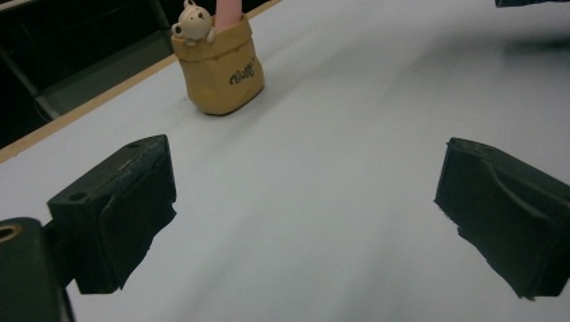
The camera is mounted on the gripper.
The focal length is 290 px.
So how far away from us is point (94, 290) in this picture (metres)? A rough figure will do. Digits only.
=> 0.07
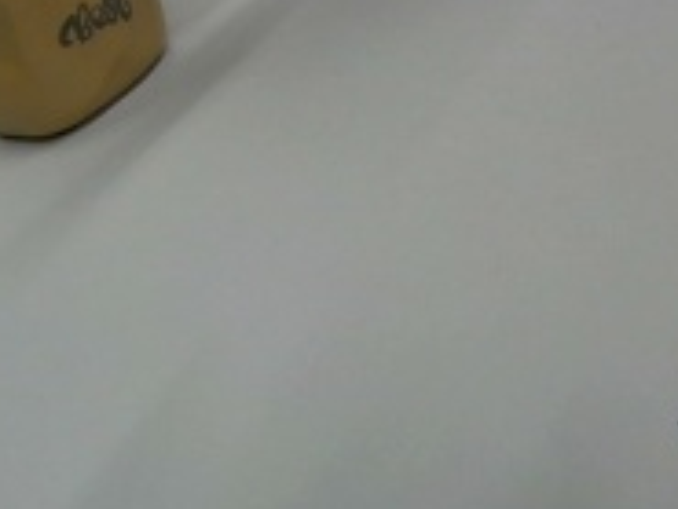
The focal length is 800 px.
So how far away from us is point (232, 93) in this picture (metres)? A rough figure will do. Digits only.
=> 0.28
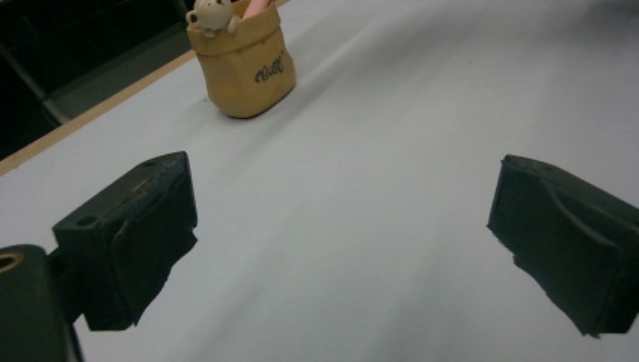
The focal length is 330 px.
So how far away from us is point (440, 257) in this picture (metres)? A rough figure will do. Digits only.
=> 0.16
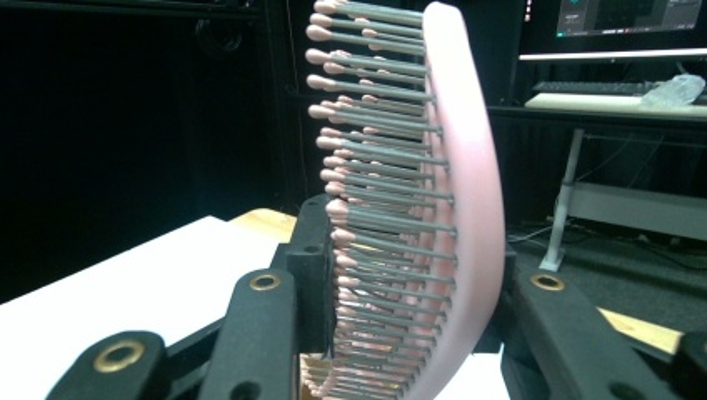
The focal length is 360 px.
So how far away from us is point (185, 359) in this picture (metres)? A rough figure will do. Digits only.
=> 0.06
